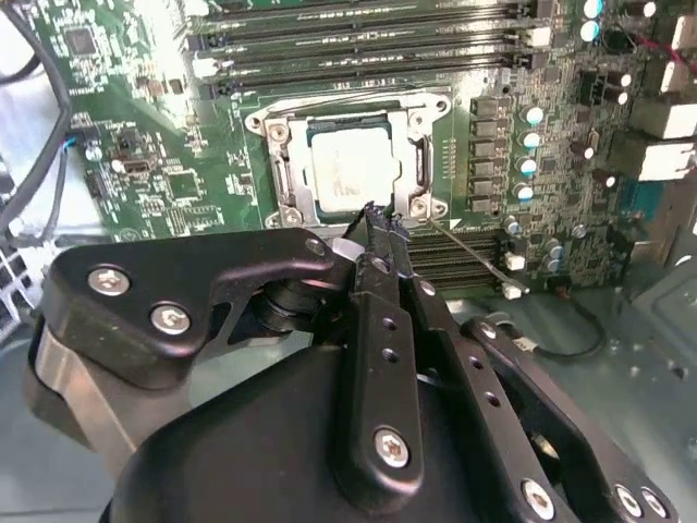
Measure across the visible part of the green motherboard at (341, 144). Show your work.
Physical span ≈ 27.9 cm
Edges: (78, 144), (612, 144)
Span in pixels = 612 - 78 = 534 px
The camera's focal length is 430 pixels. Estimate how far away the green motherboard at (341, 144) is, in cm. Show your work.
Distance = focal length × physical span / span in pixels = 430 × 27.9 / 534 = 22.5 cm
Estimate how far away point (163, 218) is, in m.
0.244
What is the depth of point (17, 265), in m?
0.258
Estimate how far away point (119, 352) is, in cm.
6.6
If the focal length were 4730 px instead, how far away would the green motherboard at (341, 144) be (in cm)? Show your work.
Distance = focal length × physical span / span in pixels = 4730 × 27.9 / 534 = 247.1 cm
